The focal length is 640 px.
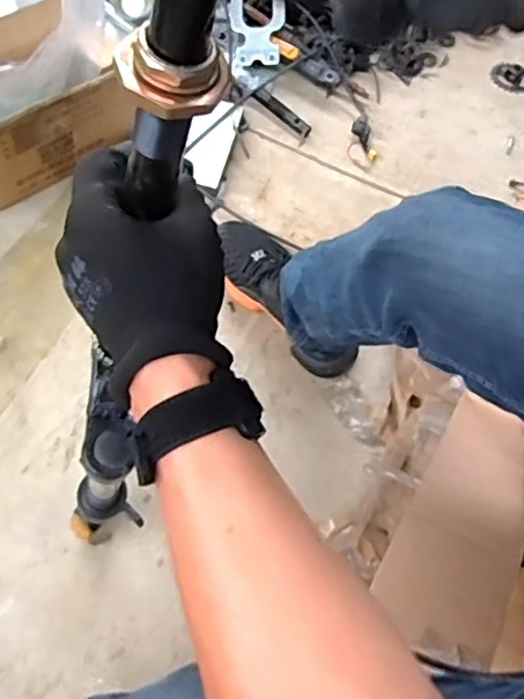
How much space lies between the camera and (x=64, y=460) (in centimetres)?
82.4

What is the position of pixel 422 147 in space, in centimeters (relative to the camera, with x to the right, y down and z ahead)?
(28.6, -36.3, 110.1)

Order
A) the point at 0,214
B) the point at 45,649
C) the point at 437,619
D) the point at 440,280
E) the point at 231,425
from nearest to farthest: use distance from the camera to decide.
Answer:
the point at 231,425, the point at 440,280, the point at 437,619, the point at 45,649, the point at 0,214

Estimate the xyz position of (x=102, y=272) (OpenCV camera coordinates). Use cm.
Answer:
(-7.5, -3.8, 30.2)

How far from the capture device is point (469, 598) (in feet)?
1.948

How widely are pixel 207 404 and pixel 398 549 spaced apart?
394 millimetres

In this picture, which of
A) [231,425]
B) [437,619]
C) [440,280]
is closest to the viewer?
[231,425]

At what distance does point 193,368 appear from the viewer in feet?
0.956

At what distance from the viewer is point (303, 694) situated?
240 mm

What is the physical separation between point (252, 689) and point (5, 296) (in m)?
0.807

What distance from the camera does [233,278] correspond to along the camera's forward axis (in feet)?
2.954

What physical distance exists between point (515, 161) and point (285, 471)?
704 mm

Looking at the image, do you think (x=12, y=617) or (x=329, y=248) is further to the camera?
(x=12, y=617)

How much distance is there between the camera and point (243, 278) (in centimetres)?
88.4

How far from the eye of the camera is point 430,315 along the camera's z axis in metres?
0.473

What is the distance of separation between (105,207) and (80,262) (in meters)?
0.029

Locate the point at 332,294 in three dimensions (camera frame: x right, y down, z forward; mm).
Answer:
(70, -59, 634)

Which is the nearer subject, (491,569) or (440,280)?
(440,280)

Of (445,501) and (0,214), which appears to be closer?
(445,501)

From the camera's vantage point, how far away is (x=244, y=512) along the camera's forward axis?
0.882ft

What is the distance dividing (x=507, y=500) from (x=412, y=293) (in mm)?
265

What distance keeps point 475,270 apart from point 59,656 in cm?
59.4

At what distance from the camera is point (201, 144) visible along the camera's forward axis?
1018 mm
